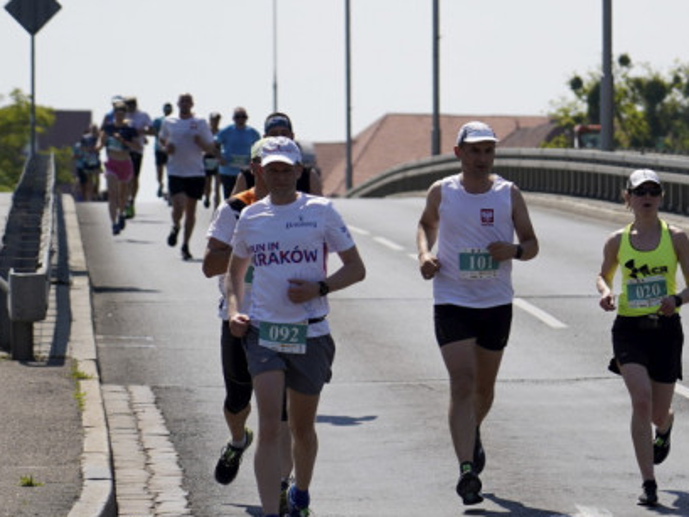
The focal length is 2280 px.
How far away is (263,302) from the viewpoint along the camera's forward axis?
34.2ft

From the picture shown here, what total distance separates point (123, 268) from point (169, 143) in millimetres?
1554

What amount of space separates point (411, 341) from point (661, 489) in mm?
7692

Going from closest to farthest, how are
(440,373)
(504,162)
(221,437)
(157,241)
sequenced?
(221,437), (440,373), (157,241), (504,162)

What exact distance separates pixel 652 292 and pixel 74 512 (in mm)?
3285

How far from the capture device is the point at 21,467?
12033mm

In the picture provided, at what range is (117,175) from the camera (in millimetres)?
31982

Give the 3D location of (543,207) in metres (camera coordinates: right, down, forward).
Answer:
(3.51, -0.90, 40.25)

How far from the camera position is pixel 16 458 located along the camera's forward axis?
1232 cm

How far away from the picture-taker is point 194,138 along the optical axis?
2597 centimetres

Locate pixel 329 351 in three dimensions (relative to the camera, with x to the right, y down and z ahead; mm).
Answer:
(-70, 428, 10563)

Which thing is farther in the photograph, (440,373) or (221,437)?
(440,373)

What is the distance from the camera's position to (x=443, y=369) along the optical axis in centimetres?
1764

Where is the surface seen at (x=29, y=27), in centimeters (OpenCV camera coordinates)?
(-428, -314, 3184)

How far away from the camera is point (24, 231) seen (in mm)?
24803

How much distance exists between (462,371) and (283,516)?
1.42 m

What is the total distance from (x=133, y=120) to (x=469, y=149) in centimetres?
1997

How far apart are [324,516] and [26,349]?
5857mm

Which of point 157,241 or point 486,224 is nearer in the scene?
point 486,224

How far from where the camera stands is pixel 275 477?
410 inches

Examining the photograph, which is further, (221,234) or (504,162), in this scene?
(504,162)

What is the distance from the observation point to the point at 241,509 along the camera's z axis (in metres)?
11.8

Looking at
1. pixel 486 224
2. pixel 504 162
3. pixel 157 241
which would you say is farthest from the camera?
pixel 504 162
